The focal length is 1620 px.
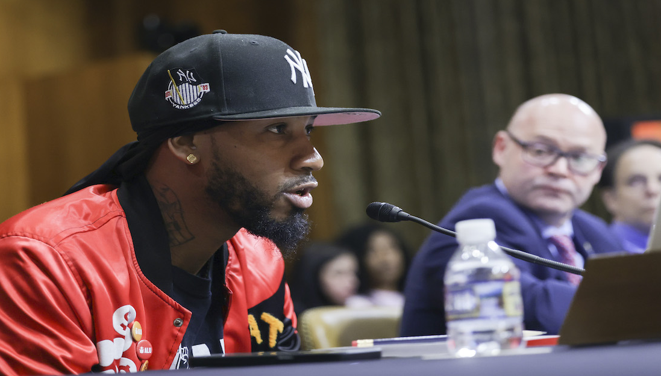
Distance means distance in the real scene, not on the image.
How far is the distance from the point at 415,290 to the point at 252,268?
0.97 metres

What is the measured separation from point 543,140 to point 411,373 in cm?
335

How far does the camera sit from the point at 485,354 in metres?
1.33

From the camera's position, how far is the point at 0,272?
7.16ft

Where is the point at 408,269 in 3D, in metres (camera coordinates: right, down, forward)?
(0.43, 0.45, 8.91)

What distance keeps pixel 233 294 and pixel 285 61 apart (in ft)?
1.77

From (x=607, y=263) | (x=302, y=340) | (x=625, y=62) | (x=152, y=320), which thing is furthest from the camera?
(x=625, y=62)

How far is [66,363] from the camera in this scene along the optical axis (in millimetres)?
2093

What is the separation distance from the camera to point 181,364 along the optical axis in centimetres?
261

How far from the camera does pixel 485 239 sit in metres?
1.62

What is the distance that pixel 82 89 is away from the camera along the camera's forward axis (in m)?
8.96

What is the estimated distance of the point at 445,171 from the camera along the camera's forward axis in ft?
31.6

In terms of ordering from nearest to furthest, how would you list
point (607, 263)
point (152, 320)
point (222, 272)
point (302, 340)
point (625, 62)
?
1. point (607, 263)
2. point (152, 320)
3. point (222, 272)
4. point (302, 340)
5. point (625, 62)

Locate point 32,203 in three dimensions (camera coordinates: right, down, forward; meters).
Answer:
(-1.70, 0.09, 9.27)

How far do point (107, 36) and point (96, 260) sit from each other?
7.95 meters

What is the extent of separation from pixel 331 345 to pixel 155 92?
1.45 metres

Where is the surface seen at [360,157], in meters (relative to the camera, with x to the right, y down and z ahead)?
(0.18, -0.18, 9.67)

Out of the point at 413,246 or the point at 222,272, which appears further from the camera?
the point at 413,246

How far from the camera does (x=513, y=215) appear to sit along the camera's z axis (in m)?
4.10

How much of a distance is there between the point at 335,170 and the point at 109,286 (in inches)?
280

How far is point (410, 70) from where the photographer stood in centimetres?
966

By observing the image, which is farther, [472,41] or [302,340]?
[472,41]

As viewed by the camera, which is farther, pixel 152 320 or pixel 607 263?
pixel 152 320
